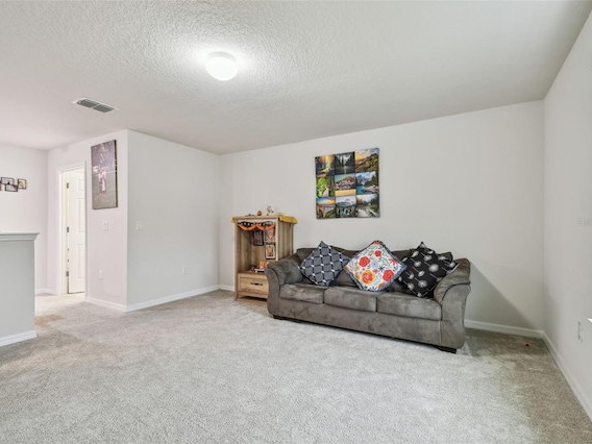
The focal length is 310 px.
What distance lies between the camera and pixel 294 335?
127 inches

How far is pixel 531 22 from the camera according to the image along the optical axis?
2.03 m

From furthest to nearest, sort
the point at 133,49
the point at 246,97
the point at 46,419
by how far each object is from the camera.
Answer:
1. the point at 246,97
2. the point at 133,49
3. the point at 46,419

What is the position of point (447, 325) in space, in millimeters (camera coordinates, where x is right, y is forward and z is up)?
(1343, 2810, -923)

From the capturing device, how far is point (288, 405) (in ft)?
6.27

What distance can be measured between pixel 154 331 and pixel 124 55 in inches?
103

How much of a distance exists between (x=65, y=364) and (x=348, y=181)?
12.0 feet

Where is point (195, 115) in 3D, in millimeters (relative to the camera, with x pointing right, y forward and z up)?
(-1180, 3538, 1247)

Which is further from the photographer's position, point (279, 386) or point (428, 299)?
point (428, 299)

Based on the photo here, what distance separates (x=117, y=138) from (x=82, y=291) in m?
2.87

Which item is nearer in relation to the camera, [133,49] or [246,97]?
[133,49]

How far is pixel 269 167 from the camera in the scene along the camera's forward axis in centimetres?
504

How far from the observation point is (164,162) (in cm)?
458

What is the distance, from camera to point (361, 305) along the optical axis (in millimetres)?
3213

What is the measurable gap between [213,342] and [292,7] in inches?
110

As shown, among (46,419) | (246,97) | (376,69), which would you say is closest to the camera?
(46,419)

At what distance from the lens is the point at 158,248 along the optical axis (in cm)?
448

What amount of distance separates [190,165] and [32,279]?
2669mm

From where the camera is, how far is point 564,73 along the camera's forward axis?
2.53 metres

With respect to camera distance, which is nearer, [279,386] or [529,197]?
[279,386]

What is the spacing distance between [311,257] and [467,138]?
7.54ft

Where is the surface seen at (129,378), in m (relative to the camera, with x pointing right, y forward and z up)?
(-1.22, 2.19, -1.15)

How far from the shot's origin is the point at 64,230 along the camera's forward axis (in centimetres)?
501
